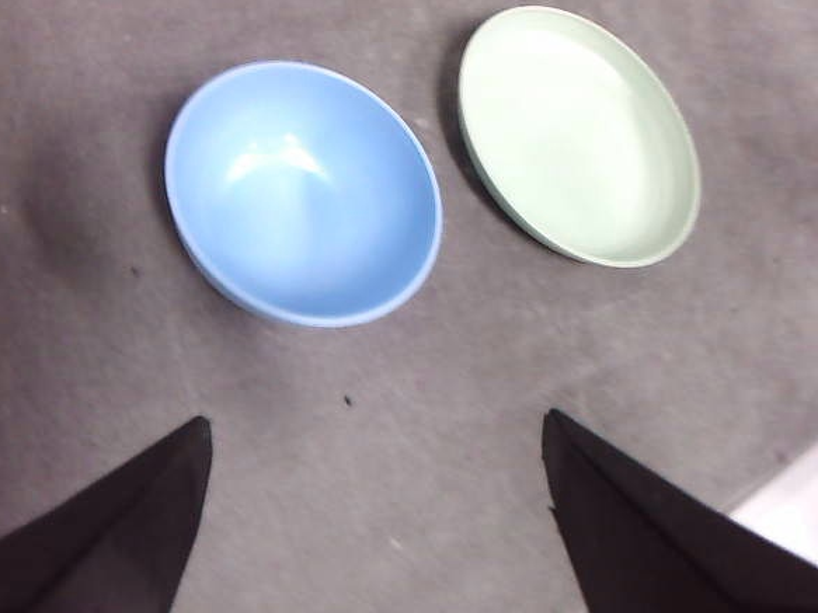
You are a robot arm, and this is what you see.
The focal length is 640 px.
How far sideways must you move the gripper to be aligned with the blue bowl at [302, 185] (cm)? -> 4.4 cm left
